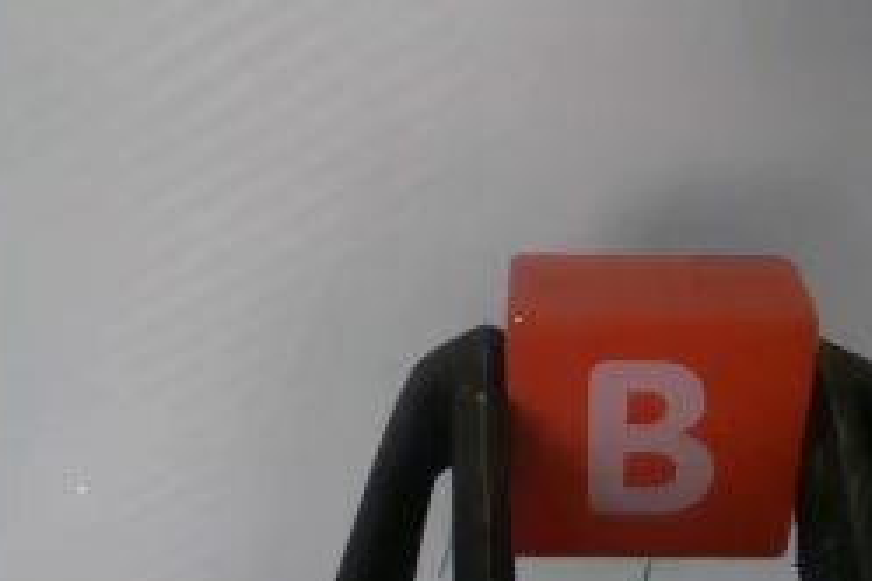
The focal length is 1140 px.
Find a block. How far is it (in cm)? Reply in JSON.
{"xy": [656, 341], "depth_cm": 10.8}
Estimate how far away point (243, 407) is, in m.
0.20
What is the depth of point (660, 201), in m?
0.18
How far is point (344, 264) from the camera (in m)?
0.18
